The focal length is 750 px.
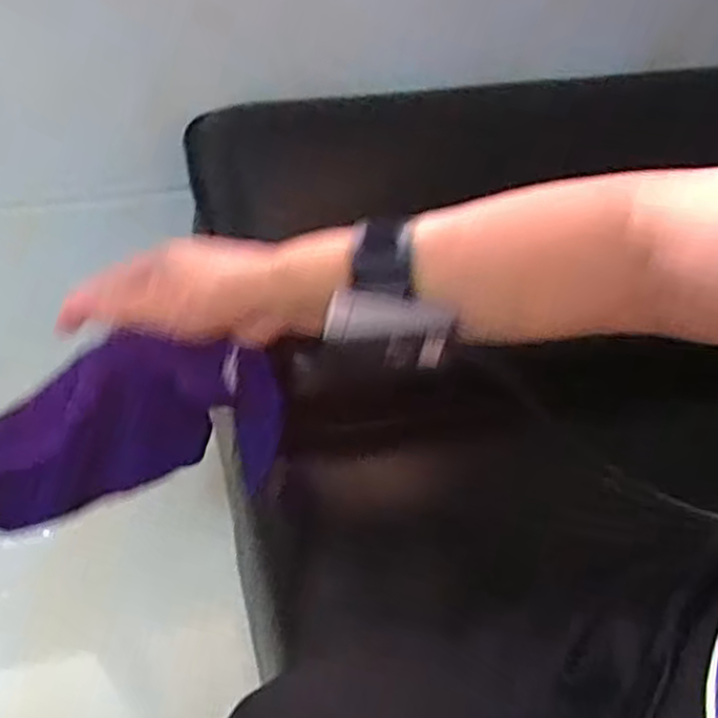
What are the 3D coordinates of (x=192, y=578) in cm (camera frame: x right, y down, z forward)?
(-35.2, 46.5, 155.4)

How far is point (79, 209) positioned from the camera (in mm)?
751

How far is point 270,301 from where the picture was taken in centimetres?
42.4

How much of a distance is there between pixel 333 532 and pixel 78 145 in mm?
443

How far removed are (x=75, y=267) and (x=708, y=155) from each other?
0.65m

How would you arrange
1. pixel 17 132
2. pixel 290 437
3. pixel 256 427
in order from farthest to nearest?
1. pixel 17 132
2. pixel 290 437
3. pixel 256 427

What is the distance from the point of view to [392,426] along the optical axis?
1.976 ft

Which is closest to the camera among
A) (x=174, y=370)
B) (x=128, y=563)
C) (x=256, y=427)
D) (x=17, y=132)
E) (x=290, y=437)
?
(x=174, y=370)

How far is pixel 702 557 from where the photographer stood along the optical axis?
0.45m

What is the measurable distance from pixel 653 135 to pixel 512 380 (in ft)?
1.00

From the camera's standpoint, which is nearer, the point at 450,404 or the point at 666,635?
the point at 666,635

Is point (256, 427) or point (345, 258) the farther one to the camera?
point (256, 427)

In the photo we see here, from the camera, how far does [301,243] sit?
0.44 meters

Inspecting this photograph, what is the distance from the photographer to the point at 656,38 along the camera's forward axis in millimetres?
828

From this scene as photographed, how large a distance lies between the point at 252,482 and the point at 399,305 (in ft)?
0.62

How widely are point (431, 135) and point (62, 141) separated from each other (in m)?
0.35

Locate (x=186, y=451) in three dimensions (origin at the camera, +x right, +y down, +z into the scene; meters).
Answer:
(-0.114, 0.062, 0.494)

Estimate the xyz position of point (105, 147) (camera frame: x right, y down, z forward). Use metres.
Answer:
(-0.244, -0.202, 0.743)

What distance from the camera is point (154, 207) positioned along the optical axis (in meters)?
0.77

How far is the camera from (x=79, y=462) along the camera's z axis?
1.555ft

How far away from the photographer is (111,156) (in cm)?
74.8

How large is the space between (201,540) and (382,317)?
1.24 meters

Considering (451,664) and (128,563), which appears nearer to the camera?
(451,664)
